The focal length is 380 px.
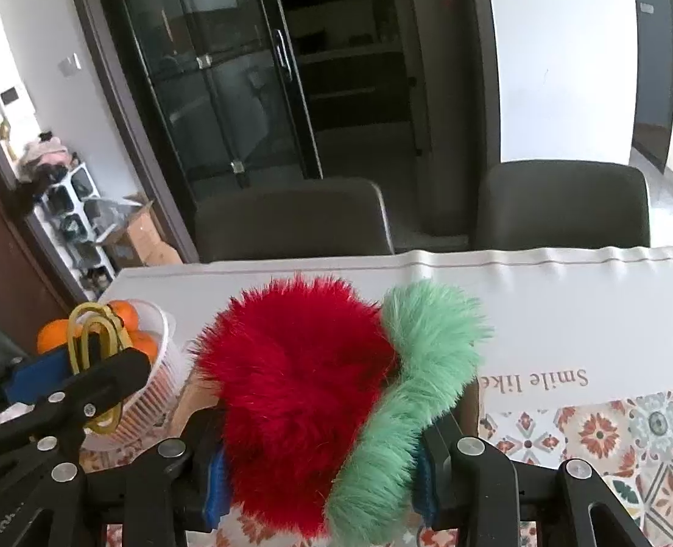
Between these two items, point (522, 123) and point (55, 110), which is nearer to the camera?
point (522, 123)

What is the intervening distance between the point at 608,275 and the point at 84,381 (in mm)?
653

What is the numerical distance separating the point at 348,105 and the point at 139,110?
6.593ft

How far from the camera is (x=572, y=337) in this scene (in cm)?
42.6

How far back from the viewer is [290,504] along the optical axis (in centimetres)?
8.0

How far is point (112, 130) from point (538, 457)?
1.862 m

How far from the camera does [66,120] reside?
1.388 metres

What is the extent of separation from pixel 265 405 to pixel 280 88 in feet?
4.860

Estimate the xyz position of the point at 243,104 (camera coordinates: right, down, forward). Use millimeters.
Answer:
(-378, -700, 1405)

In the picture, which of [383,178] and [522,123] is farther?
[383,178]

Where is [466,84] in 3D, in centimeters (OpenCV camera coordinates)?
(52.7, -75.1, 130.2)

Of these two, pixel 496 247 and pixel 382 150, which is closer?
pixel 496 247

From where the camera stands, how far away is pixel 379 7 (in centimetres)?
253.0

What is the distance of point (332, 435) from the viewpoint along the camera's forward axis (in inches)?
3.17

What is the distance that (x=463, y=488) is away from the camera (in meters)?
0.066

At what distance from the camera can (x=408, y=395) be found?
8.0cm

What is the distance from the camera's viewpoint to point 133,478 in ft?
0.199
